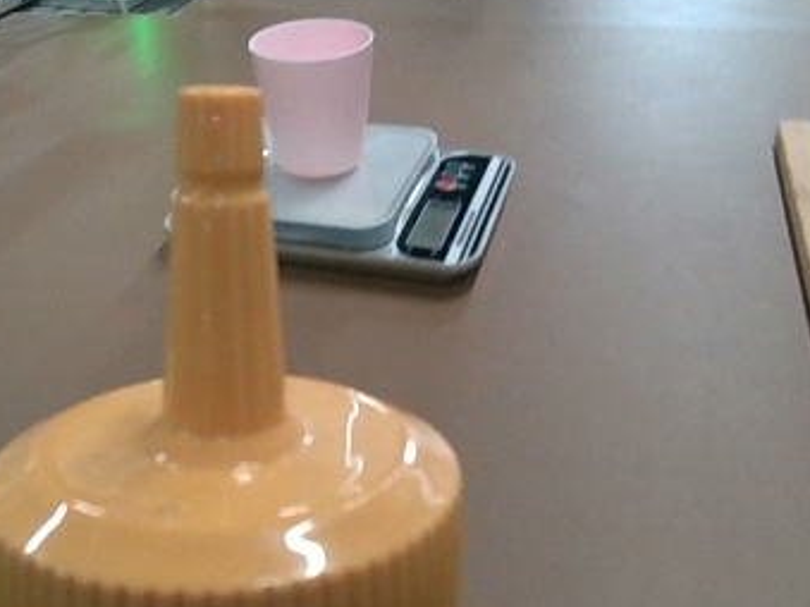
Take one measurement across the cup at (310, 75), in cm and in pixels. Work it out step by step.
True size ≈ 10.4 cm
Edge pixels: (310, 20), (310, 178)
Size in pixels = 178 − 20 = 158 px
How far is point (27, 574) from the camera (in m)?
0.08
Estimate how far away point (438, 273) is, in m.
0.53
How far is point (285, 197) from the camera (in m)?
0.57
